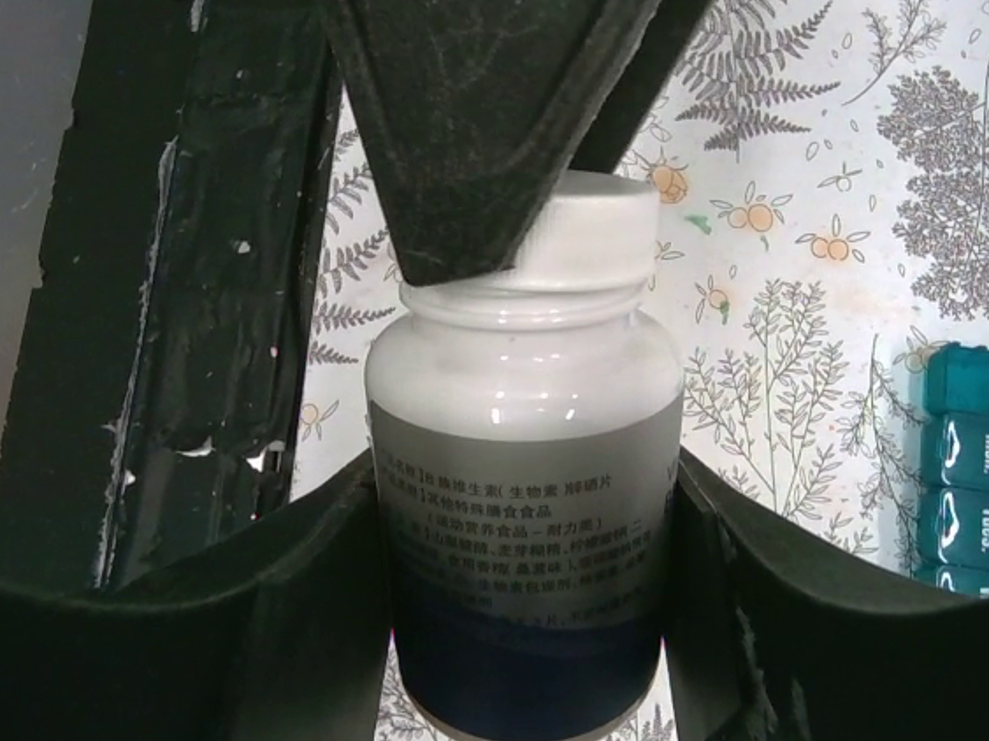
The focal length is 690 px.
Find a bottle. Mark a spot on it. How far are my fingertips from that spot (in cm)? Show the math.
Where the fingertips would meet: at (530, 451), depth ≈ 14.9 cm
Bottle: at (526, 388), depth ≈ 9.1 cm
Ahead = object depth − fingertip depth = 9.1 − 14.9 = -5.8 cm
Right of the fingertips ≈ 0.0 cm
Down from the fingertips ≈ -1.6 cm
Straight-line distance = √(ahead² + right² + down²) = √((-5.8)² + 0.0² + (-1.6)²) = 6.0 cm
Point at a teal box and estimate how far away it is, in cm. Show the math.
Position in the image: (982, 531)
Edges: (976, 568), (986, 493)
Apparent size = √((986 − 976)² + (568 − 493)²) = 76 px
Actual size ≈ 2.8 cm
Depth = focal length × actual size ÷ apparent size = 690 × 2.8 ÷ 76 = 25.4 cm
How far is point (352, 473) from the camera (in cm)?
11.9
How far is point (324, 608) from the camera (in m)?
0.088
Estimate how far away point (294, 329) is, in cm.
30.9
